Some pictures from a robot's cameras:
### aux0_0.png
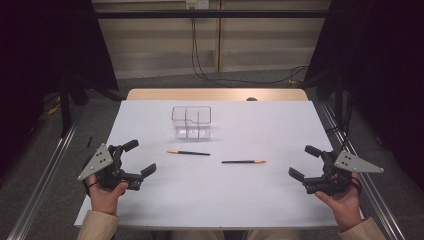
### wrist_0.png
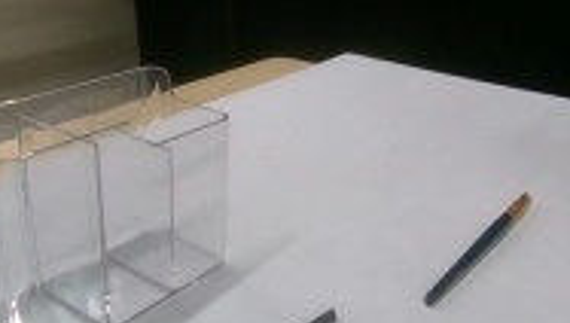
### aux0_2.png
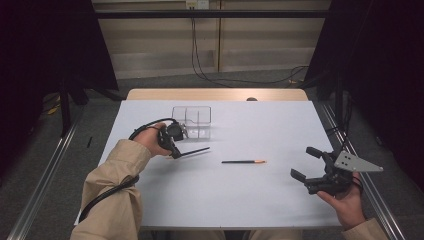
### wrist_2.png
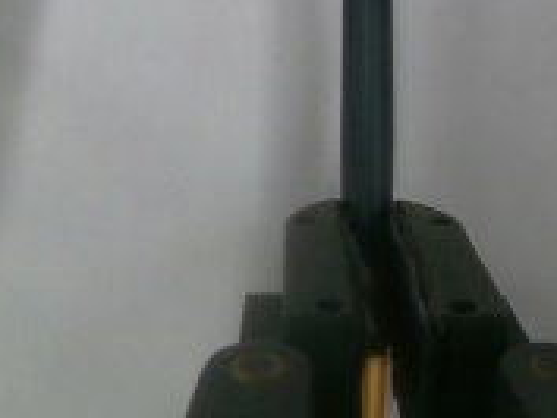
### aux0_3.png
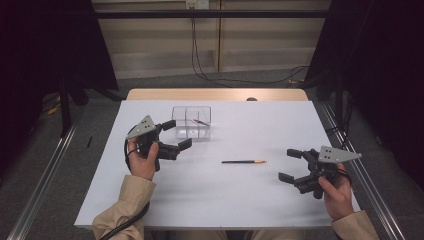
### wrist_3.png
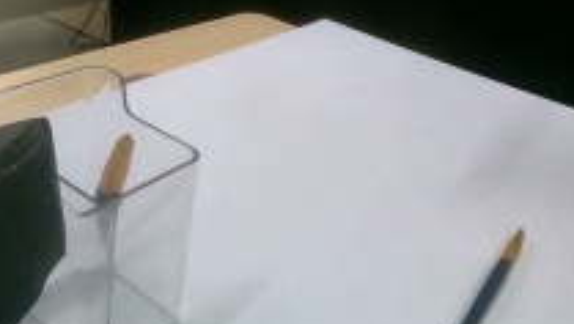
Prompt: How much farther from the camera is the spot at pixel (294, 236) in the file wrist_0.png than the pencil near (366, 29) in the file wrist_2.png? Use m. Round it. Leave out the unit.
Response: 0.30

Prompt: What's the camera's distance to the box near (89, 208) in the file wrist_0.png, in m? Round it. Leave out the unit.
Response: 0.27

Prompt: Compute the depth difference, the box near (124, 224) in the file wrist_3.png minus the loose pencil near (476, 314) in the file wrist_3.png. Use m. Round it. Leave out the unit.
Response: -0.10

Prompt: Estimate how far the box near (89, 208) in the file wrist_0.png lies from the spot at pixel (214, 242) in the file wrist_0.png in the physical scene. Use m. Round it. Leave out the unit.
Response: 0.09

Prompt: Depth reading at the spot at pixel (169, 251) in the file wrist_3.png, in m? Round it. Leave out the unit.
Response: 0.23

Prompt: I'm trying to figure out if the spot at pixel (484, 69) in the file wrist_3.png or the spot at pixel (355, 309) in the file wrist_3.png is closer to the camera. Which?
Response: spot at pixel (355, 309) in the file wrist_3.png

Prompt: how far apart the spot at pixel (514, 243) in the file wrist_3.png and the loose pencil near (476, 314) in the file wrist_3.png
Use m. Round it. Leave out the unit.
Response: 0.07

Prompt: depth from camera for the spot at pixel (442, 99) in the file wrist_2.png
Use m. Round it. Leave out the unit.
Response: 0.12

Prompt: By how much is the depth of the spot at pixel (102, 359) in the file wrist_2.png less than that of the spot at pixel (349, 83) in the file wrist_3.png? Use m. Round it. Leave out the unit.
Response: 0.40

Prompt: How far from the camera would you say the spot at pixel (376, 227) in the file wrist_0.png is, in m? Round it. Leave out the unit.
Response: 0.41

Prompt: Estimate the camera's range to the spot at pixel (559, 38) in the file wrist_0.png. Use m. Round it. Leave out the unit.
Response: 1.24

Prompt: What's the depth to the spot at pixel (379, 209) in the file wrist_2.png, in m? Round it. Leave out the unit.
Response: 0.09

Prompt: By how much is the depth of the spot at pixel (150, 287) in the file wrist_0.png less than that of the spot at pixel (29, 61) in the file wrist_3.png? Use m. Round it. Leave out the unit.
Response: 1.55

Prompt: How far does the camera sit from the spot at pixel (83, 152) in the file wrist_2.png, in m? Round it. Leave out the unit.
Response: 0.12

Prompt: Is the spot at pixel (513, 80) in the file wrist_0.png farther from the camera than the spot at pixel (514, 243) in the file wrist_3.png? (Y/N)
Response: Y.

